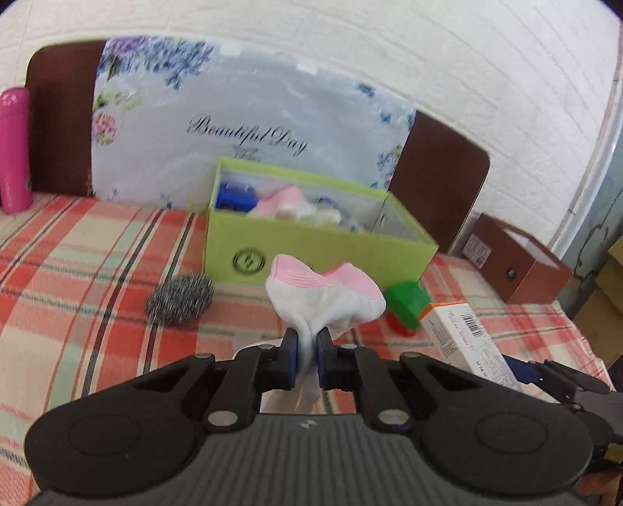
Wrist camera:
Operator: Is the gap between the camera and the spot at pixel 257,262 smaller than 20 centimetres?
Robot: no
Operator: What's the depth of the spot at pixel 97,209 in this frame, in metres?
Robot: I'd estimate 0.342 metres.
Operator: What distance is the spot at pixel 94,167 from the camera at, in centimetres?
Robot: 34.1 centimetres or so.
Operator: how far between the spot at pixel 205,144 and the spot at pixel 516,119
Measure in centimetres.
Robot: Best guess: 61.0 centimetres.
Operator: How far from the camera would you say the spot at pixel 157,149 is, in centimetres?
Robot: Somewhere near 35.5 centimetres.
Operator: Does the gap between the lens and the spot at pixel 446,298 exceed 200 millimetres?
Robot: yes
